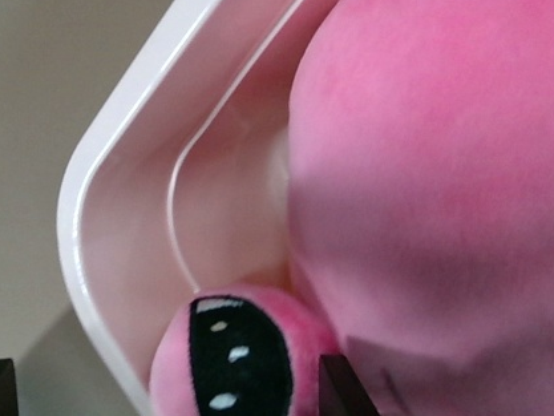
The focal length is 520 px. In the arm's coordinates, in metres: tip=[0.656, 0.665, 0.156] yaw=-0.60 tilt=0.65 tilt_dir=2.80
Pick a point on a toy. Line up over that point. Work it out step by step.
Toy: pixel (465, 124)
Spot straight below the gripper: (168, 366)
Offset right in the image ≈ 0.072 m
Offset up in the image ≈ 0.081 m
Image right, in the arm's axes = (cos(yaw), sin(yaw)) = (cos(-0.60), sin(-0.60)) = (0.825, -0.565)
Image up, in the arm's axes = (-sin(yaw), cos(yaw)) = (0.565, 0.825)
Move = offset right × image right + offset up × image up = 0.072 × (0.825, -0.565) + 0.081 × (0.565, 0.825) = (0.105, 0.026) m
Target = tip + move = (0.656, 0.665) + (0.105, 0.026) = (0.761, 0.691) m
Distance to move = √(0.105² + 0.026²) = 0.108 m
Lined up before the move (within 0.02 m)? 0.108 ≥ 0.02, so no
